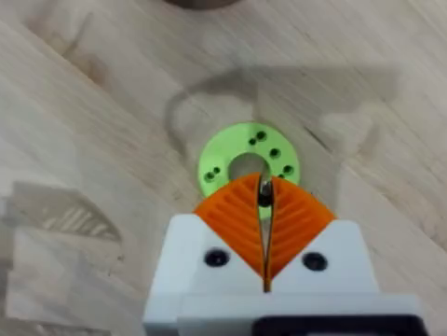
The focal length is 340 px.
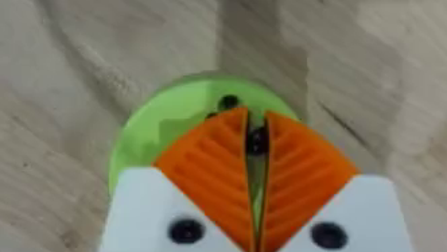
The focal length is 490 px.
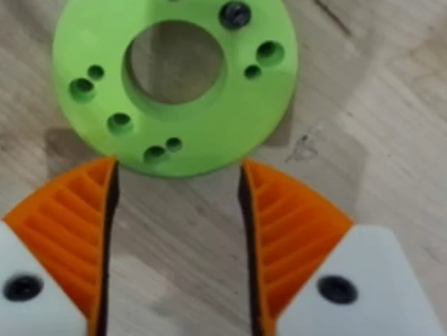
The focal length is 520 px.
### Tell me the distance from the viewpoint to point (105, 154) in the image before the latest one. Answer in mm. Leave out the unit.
231

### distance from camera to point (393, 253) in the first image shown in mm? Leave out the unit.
334

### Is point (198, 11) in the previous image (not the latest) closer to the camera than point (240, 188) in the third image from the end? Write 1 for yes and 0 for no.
0

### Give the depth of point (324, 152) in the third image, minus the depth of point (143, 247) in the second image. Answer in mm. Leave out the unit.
99

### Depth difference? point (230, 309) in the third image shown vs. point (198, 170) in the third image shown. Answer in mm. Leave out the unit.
55

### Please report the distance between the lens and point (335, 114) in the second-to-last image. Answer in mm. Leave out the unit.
226

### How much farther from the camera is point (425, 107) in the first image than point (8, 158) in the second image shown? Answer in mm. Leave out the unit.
69

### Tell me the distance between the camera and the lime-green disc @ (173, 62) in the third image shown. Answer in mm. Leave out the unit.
206

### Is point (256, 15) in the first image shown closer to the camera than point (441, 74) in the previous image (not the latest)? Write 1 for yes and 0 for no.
0

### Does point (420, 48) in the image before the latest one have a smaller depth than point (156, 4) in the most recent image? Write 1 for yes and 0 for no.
0

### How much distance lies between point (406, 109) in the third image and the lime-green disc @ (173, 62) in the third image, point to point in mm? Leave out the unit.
100

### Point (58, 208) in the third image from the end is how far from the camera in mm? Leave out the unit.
337

